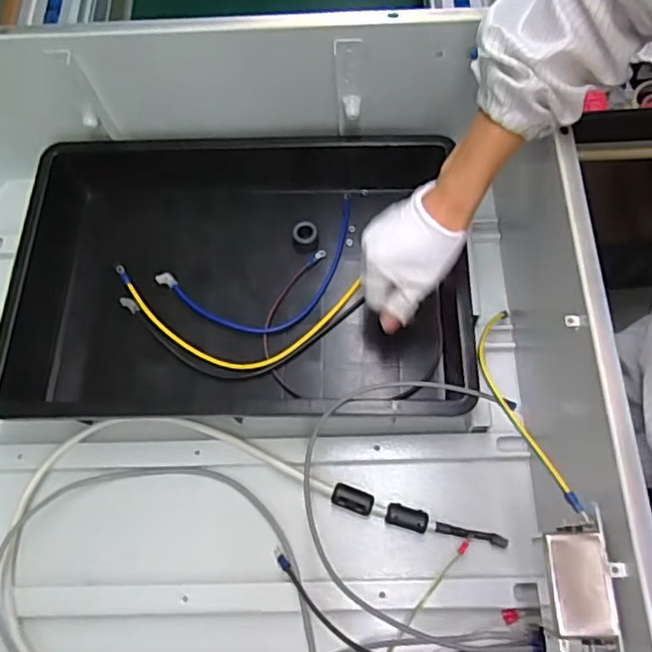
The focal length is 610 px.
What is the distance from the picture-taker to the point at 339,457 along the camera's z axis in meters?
0.60

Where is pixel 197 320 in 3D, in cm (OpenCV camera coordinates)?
(-13.3, -0.7, 64.4)

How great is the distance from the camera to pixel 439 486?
0.59m

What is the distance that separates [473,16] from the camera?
51.4 cm

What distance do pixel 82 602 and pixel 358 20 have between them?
0.57 meters

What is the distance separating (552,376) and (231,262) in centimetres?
36.0

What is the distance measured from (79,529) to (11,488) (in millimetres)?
83

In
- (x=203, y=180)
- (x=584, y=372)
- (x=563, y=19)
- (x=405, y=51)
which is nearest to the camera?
(x=563, y=19)

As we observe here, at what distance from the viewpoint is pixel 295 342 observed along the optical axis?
630mm

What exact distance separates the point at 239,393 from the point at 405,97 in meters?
0.34

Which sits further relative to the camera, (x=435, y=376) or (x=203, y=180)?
(x=203, y=180)

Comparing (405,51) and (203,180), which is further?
(203,180)

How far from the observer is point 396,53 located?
1.812ft

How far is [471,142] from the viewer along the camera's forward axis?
47.3 cm

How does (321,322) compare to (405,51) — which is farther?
(321,322)

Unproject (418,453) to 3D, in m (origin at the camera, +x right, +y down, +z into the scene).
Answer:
(0.090, 0.122, 0.598)

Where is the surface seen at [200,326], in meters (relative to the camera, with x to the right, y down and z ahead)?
(-0.130, -0.001, 0.642)

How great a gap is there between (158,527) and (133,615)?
0.07m

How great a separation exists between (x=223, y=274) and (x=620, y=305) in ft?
3.31

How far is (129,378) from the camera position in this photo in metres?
0.63

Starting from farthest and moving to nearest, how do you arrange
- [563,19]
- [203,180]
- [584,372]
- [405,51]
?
[203,180] → [584,372] → [405,51] → [563,19]

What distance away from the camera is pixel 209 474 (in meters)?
0.61

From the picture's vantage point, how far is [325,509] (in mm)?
589
